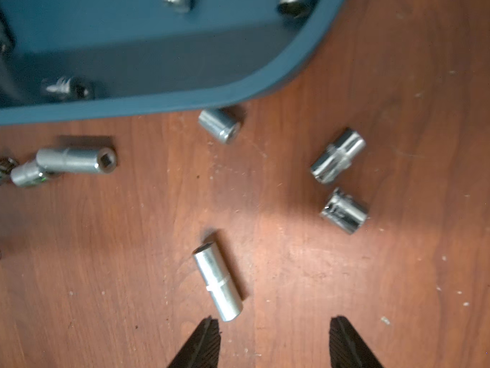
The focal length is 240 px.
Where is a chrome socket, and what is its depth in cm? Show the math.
Location: (343, 210)
Opposite edges: (327, 200), (363, 223)
Size in the image = √((363 − 327)² + (223 − 200)²) = 43 px
Real size ≈ 2.2 cm
Depth = focal length × real size ÷ size in the image = 240 × 2.2 ÷ 43 = 12.3 cm
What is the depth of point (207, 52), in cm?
13.7
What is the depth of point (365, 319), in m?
0.16
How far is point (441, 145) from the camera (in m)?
0.13
